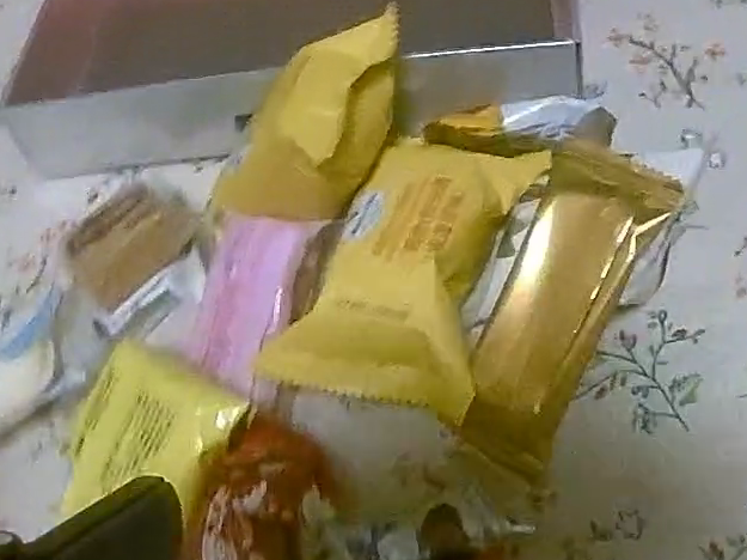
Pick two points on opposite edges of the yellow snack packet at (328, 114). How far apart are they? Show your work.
True size ≈ 8.6 cm
Edge pixels: (269, 217), (391, 5)
Size in the image = √((391 − 269)² + (217 − 5)²) = 245 px
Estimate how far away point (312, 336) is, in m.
0.277
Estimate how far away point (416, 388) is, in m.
0.271
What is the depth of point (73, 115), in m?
0.350
